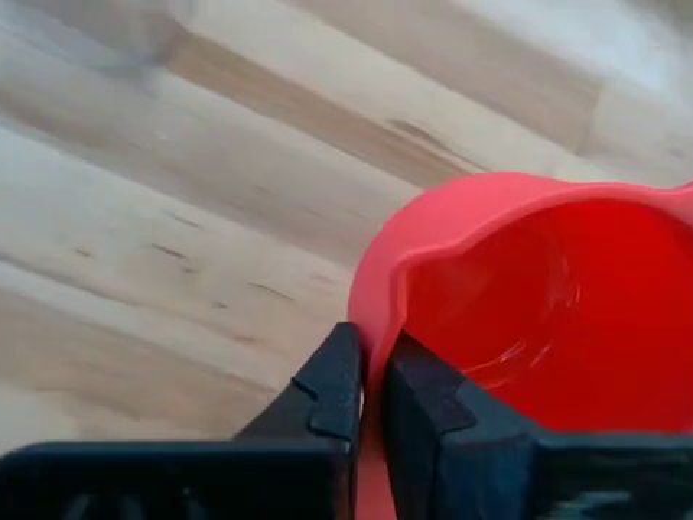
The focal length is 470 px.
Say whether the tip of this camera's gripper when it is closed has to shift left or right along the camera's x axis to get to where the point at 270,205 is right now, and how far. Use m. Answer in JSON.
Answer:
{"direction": "left", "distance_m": 0.036}

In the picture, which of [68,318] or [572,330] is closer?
[572,330]

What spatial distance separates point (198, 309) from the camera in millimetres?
189

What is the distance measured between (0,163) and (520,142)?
0.22 metres

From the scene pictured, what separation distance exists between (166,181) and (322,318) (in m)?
0.09

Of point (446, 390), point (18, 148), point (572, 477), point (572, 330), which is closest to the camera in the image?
point (572, 477)

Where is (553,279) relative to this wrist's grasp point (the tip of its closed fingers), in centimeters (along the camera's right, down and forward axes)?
(5.5, -1.3, 2.9)

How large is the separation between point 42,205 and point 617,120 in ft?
0.84

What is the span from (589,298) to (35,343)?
195 millimetres

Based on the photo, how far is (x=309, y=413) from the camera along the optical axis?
0.06 metres

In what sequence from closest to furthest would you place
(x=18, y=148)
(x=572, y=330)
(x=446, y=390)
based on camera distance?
(x=446, y=390), (x=572, y=330), (x=18, y=148)

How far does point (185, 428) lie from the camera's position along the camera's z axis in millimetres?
192

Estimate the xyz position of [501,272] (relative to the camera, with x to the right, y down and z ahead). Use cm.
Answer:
(4.5, 0.4, 13.8)

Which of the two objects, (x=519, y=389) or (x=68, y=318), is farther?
(x=68, y=318)

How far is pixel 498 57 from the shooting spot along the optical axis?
21.3cm

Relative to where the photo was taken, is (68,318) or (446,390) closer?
(446,390)

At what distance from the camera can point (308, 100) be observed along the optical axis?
7.61 inches

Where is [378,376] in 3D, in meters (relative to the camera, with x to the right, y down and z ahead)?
(0.006, 0.021, 0.085)

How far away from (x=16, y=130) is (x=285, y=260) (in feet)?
0.37

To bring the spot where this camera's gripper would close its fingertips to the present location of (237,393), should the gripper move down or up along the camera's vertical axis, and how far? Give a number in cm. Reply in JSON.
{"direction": "down", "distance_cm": 3.8}

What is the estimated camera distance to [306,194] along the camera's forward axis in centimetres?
19.7

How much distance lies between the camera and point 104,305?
0.591ft

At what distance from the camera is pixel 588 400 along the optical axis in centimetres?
13.2

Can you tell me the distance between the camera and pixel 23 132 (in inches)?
6.61

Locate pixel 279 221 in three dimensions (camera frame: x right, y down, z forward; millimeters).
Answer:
(-28, -16, 195)

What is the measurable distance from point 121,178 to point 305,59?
0.09 m

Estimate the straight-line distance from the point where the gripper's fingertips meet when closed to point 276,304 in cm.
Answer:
9.4
